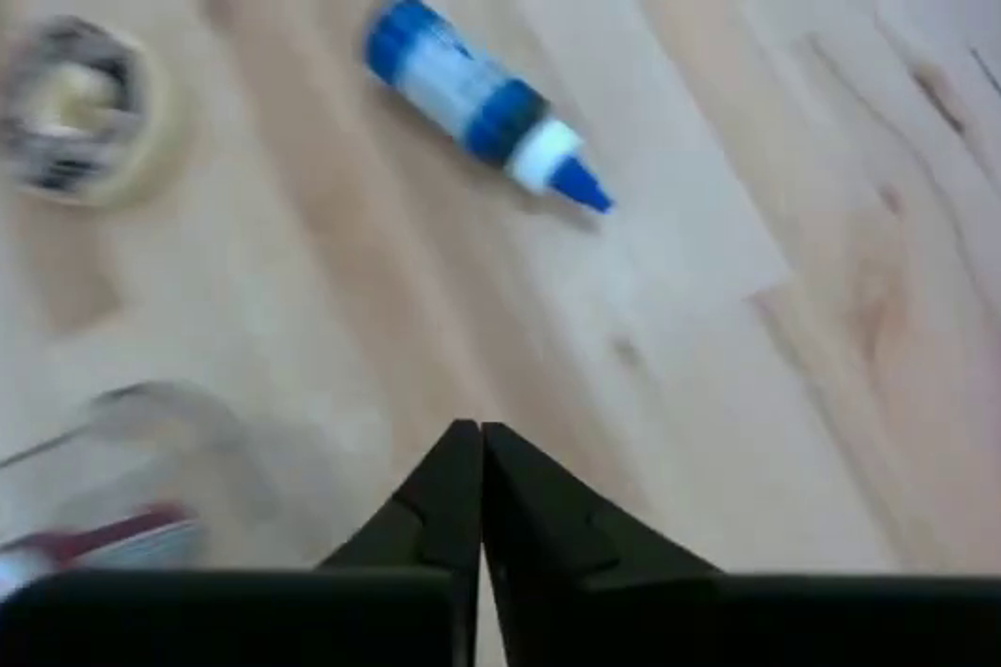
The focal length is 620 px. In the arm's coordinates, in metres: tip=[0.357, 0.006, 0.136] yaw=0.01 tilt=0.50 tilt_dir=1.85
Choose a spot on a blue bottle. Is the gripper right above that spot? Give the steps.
Blue bottle: at (470, 98)
Spot straight below the gripper: (502, 430)
Offset right in the image ≈ -0.009 m
Offset up in the image ≈ 0.128 m
Image right, in the arm's axes = (cos(yaw), sin(yaw)) = (cos(0.01), sin(0.01)) = (1.000, 0.010)
Image up, in the arm's axes = (-sin(yaw), cos(yaw)) = (-0.010, 1.000)
Move = offset right * image right + offset up * image up = -0.009 * (1.000, 0.010) + 0.128 * (-0.010, 1.000) = (-0.010, 0.128) m
New position = tip + move = (0.357, 0.006) + (-0.010, 0.128) = (0.347, 0.134) m
Distance to move = sqrt((-0.010)^2 + 0.128^2) = 0.128 m
Lined up (within 0.02 m)? 0.128 >= 0.02, so no
